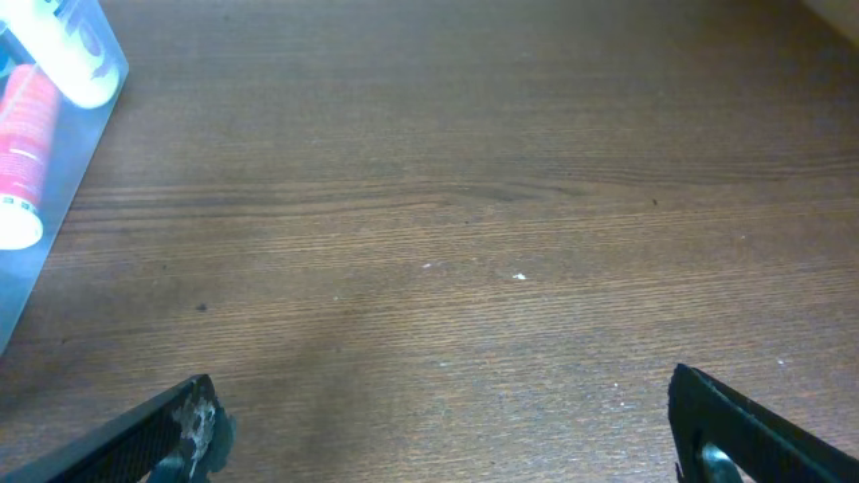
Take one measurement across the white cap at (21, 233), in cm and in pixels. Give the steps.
Actual size ≈ 2.3 cm
Opposite edges: (21, 207), (21, 248)
Apparent size = 248 - 207 = 41 px
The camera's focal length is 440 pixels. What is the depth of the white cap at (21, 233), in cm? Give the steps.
Distance = focal length × actual size / apparent size = 440 × 2.3 / 41 = 24.7 cm
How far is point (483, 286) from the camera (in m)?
0.257
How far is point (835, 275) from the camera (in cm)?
27.8
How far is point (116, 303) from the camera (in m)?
0.236
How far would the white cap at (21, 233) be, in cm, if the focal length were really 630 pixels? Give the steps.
Distance = focal length × actual size / apparent size = 630 × 2.3 / 41 = 35.3 cm
